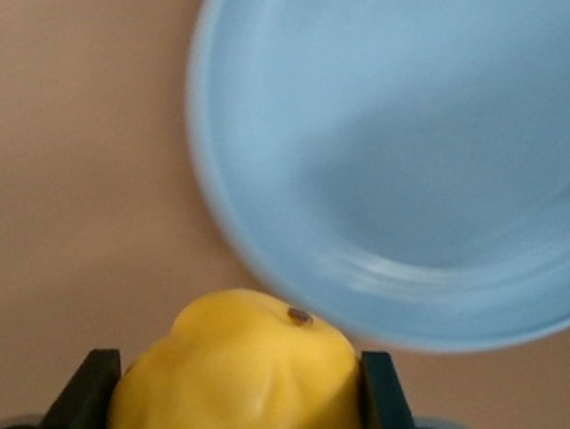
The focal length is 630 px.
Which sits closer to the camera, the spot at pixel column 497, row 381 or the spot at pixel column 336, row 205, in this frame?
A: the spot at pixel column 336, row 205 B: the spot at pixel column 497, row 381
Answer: A
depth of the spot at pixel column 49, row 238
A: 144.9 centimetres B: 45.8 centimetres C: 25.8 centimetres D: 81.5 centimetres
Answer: C
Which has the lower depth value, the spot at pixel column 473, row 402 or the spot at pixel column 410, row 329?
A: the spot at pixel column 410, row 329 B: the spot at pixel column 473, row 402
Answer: A
